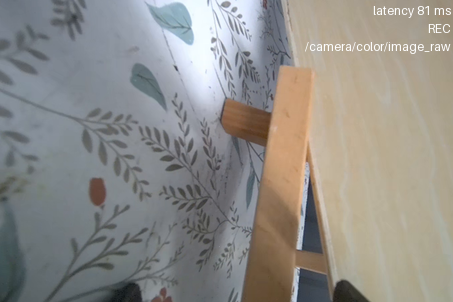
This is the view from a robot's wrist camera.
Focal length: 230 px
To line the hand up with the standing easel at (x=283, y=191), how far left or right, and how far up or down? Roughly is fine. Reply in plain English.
Shift it 1 inch to the right and 1 inch up.
